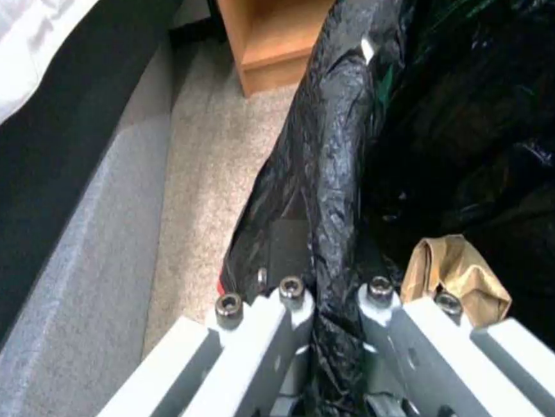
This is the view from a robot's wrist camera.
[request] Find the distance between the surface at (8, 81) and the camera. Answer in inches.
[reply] About 11 inches.
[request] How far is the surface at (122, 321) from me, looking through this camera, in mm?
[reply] About 434 millimetres.
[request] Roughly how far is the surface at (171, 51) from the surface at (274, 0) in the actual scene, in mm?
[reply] About 350 millimetres.
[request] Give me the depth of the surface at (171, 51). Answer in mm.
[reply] About 993 millimetres.
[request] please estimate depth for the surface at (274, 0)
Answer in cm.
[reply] About 88 centimetres.
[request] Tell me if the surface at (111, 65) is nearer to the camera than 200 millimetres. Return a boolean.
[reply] False
